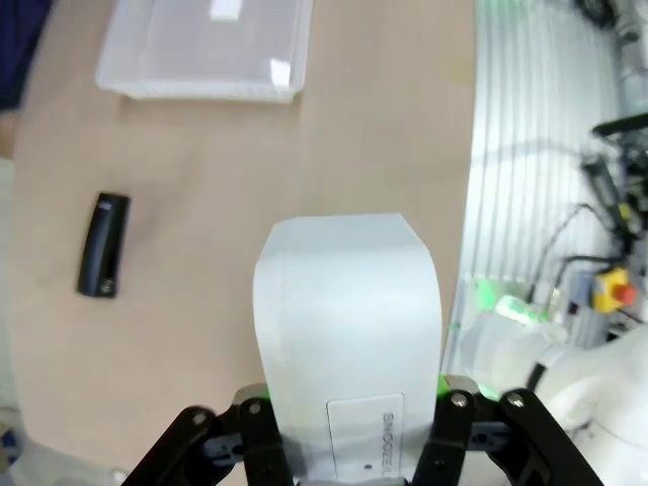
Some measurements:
Input: Need to know the nearer one: the spot at (66, 435) or the white box at (349, 305).
Output: white box at (349, 305)
Input: Need to know the nearer one: the spot at (320, 327) or the spot at (231, 25).
Output: spot at (320, 327)
Input: Need to know the nearer one: the spot at (624, 151) or the spot at (240, 180).
Output: spot at (240, 180)
Input: Need to know the nearer one: the spot at (101, 327) or the spot at (361, 397).
Output: spot at (361, 397)
